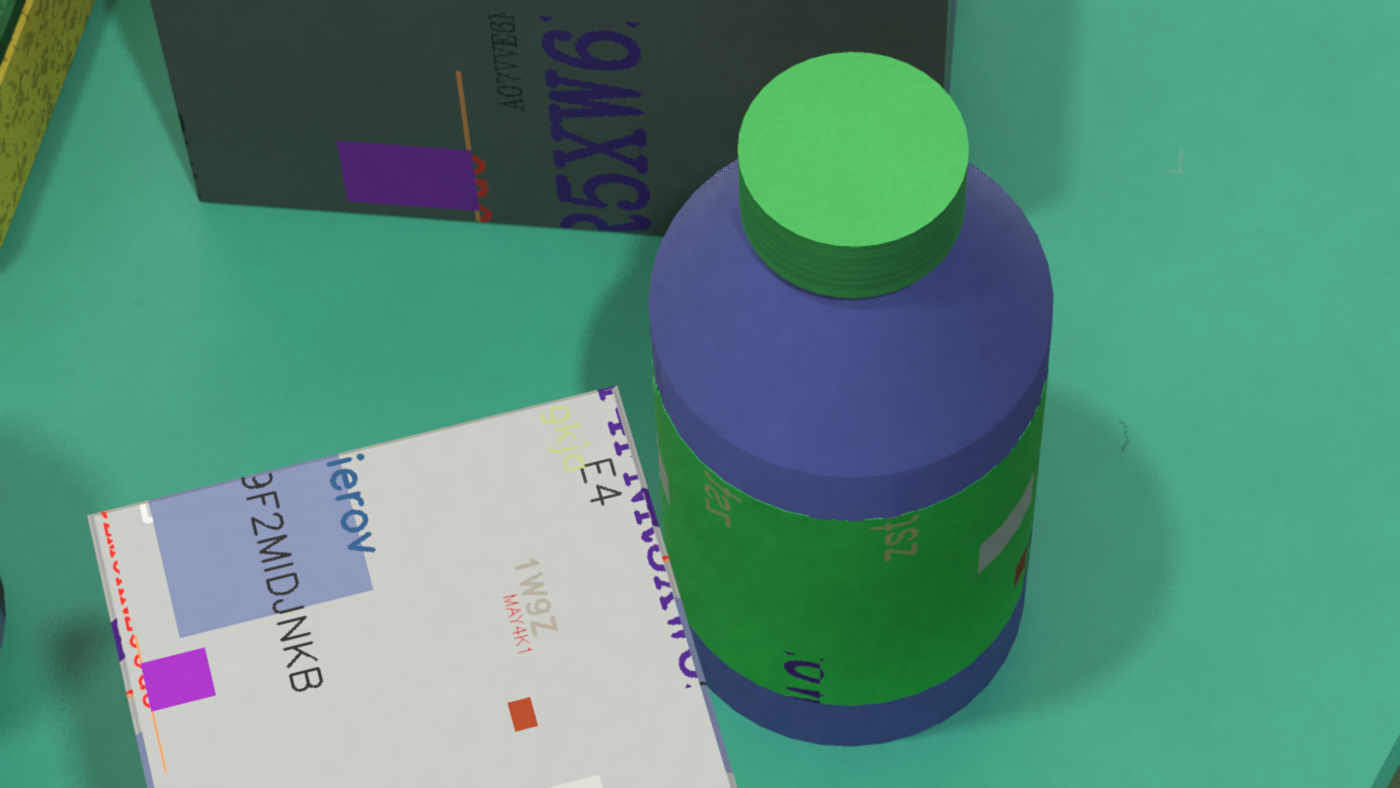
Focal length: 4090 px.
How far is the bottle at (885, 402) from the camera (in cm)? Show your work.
Real size ≈ 5.5 cm
Opposite edges: (653, 383), (1043, 415)
Size in the image = sqrt((1043 - 653)^2 + (415 - 383)^2) = 391 px
Distance from the camera = focal length * real size / size in the image = 4090 * 5.5 / 391 = 57.5 cm
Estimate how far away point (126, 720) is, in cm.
63.3
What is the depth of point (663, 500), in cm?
60.4
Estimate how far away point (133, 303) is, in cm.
67.0
